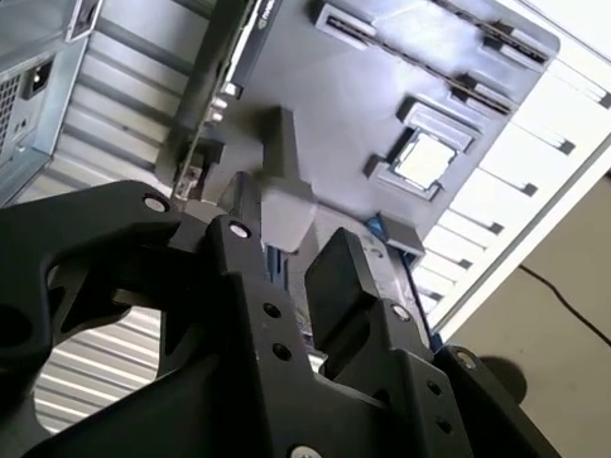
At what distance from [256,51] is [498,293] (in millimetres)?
1374

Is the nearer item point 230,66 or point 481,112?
point 230,66

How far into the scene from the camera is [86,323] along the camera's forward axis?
0.094m

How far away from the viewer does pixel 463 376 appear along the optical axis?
4.35 inches

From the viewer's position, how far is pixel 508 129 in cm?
37.3

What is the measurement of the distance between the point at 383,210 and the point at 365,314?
276mm

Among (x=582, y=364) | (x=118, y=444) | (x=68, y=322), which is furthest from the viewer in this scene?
(x=582, y=364)

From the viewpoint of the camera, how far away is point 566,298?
1.508 meters

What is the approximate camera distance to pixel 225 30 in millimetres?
318

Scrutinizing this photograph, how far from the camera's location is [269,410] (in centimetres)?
6.5

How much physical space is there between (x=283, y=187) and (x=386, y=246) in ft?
0.529

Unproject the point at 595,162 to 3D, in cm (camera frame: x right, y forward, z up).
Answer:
(21.9, 39.2, 5.0)

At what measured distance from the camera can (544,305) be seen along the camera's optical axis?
1.517 m

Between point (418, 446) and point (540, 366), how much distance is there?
1.788 metres

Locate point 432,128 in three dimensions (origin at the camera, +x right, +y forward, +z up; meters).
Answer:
(0.087, 0.352, 0.069)

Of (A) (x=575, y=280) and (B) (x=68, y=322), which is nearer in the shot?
(B) (x=68, y=322)

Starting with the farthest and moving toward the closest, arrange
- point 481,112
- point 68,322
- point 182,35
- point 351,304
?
1. point 481,112
2. point 182,35
3. point 351,304
4. point 68,322

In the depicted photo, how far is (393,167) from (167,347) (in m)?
0.287

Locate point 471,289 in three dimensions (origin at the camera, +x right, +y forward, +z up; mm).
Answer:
(147, 452, -54)

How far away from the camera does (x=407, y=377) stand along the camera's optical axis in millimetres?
92

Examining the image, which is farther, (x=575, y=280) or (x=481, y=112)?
(x=575, y=280)

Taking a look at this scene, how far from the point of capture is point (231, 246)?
0.102 m

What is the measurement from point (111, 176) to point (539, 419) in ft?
6.113
